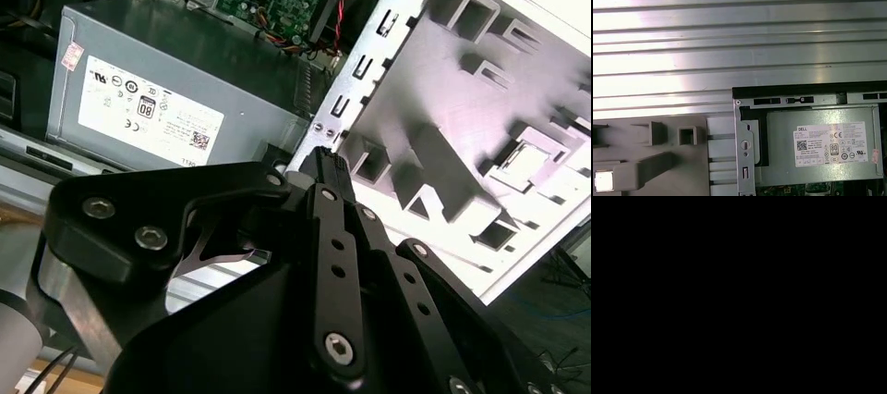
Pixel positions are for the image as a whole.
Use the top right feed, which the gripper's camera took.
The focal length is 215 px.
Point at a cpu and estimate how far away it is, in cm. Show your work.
Position in the image: (605, 181)
Edge pixels: (603, 171), (604, 191)
Span in pixels = sqrt((604 - 603)^2 + (191 - 171)^2) = 20 px
Actual span ≈ 3.4 cm
Distance = focal length * actual span / span in pixels = 215 * 3.4 / 20 = 36.5 cm
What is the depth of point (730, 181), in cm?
37.7
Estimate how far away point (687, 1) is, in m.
0.387
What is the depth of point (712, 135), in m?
0.380
